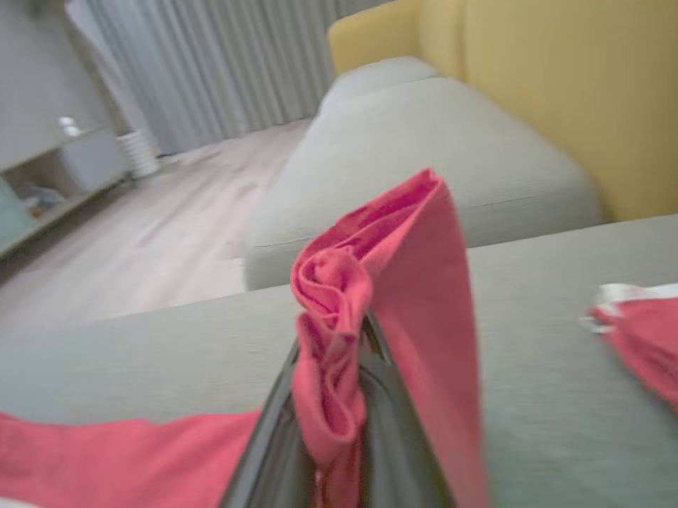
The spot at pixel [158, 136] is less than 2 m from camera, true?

no

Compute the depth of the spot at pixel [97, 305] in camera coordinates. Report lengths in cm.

127.0 cm

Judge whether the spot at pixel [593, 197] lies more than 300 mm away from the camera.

yes

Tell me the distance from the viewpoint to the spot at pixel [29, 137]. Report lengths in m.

2.350 m

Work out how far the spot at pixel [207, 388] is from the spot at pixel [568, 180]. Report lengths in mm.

524 mm

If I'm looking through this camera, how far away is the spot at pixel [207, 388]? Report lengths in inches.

9.9 in

